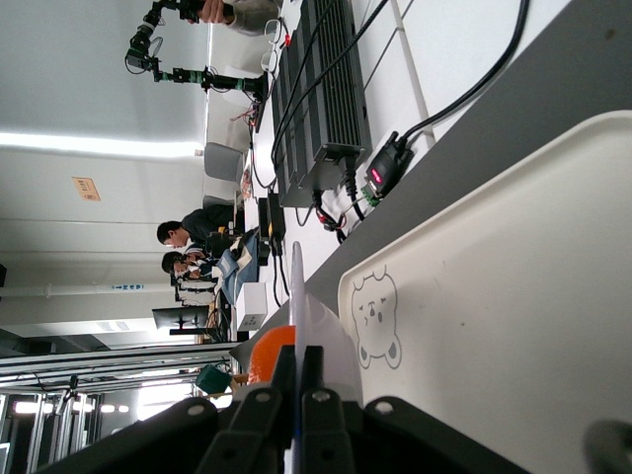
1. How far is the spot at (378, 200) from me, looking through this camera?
about 41.7 cm
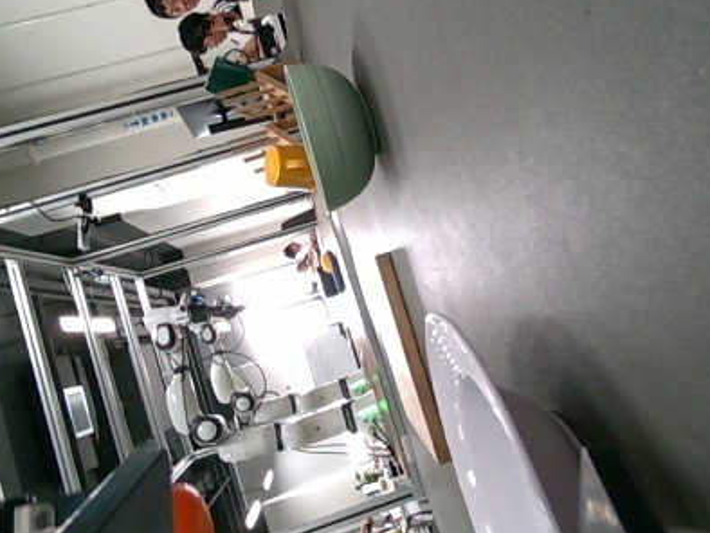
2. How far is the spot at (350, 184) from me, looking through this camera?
about 58.3 cm
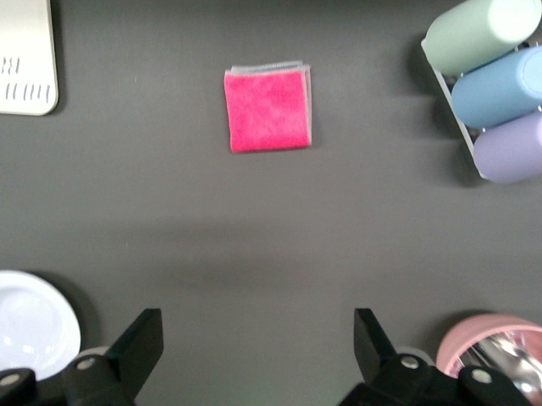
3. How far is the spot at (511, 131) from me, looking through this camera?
about 37.7 cm
